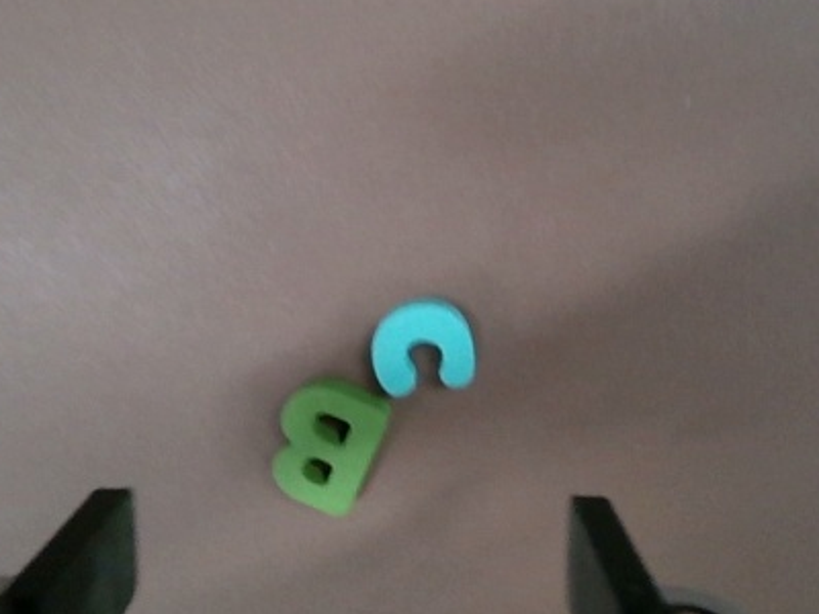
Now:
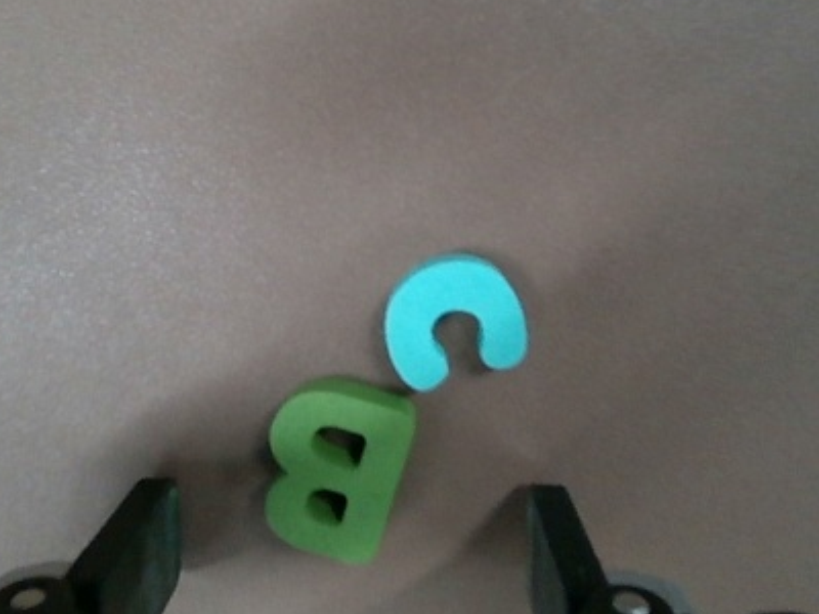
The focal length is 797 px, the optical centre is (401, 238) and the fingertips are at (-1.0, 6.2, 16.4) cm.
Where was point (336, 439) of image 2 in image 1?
[329, 423]
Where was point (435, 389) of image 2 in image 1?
[405, 396]
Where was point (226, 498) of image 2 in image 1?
[247, 452]
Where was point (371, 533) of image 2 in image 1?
[349, 494]
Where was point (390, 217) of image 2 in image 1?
[388, 266]
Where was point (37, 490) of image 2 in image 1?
[113, 434]
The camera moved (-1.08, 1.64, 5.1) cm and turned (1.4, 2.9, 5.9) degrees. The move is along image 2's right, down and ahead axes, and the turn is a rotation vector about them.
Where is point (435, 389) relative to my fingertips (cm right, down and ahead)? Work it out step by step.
Match in image 1: (405, 396)
Lens distortion: small
Without the rotation = (405, 396) rotated by (-1.4, -2.9, -5.9) degrees = (382, 417)
Disparity in x = 382 − 435 = -53 px
Pixels from centre = 382 − 401 = -19 px
Depth = (focal length × move right − pixels from centre × move ahead) ÷ disparity = (797 × (-1.08) − (-19) × 5.1) ÷ (-53) = (-860.76 − (-96.9)) ÷ (-53) = -763.86 ÷ (-53) = 14.4 cm
Right of the camera = (x − centre x) × depth ÷ focal length = (435 − 401) × 14.4 ÷ 797 = 0.6 cm
Down from the camera = (y − centre y) × depth ÷ focal length = (389 − 238) × 14.4 ÷ 797 = 2.7 cm
From the fingertips = (right, down, depth) − fingertips = (0.6, 2.7, 14.4) − (-1.0, 6.2, 16.4) = (1.6, -3.5, -2.0) cm
Would closing now pinch that exact spot? no
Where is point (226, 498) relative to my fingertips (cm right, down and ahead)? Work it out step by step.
Match in image 1: (247, 452)
Lens distortion: small
Without the rotation = (247, 452) rotated by (-1.4, -2.9, -5.9) degrees = (228, 492)
Disparity in y = 492 − 498 = -6 px, too small to triangulate
Depth by eye ≈ 15.3 cm
Right of the camera = (x − centre x) × depth ÷ focal length = (226 − 401) × 15.3 ÷ 797 = -3.4 cm
Down from the camera = (y − centre y) × depth ÷ focal length = (498 − 238) × 15.3 ÷ 797 = 5.0 cm
From the fingertips = (right, down, depth) − fingertips = (-3.4, 5.0, 15.3) − (-1.0, 6.2, 16.4) = (-2.4, -1.2, -1.1) cm
Would closing now pinch that exact spot? maybe
